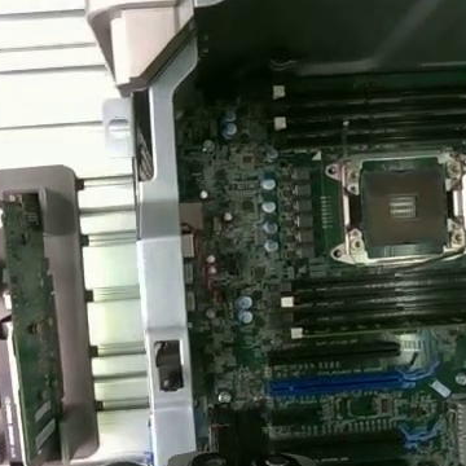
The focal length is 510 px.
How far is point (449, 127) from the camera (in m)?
0.343
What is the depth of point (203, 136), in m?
0.342
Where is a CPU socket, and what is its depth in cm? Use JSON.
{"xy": [399, 196], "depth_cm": 34.4}
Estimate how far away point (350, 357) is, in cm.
34.6
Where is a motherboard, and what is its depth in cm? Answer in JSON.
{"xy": [396, 238], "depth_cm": 34.5}
